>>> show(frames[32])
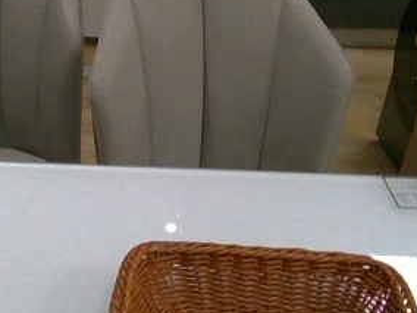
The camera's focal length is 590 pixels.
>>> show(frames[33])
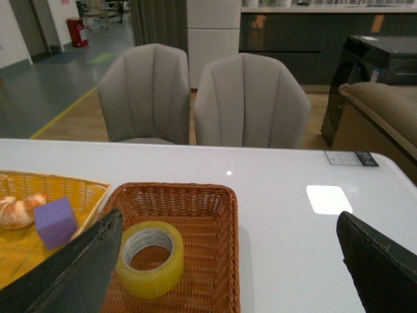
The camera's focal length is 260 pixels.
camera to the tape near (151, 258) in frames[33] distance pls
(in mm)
About 465 mm
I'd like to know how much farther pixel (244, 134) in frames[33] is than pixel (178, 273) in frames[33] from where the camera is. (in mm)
About 716 mm
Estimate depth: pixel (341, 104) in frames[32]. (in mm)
About 1075 mm
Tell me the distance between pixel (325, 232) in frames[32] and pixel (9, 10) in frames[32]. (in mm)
About 776 mm
